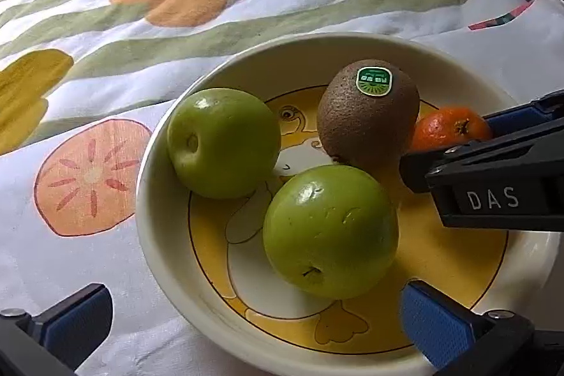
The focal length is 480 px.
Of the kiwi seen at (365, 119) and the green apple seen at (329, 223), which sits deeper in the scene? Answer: Farther: the kiwi
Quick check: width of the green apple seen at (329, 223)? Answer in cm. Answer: 5.3 centimeters wide.
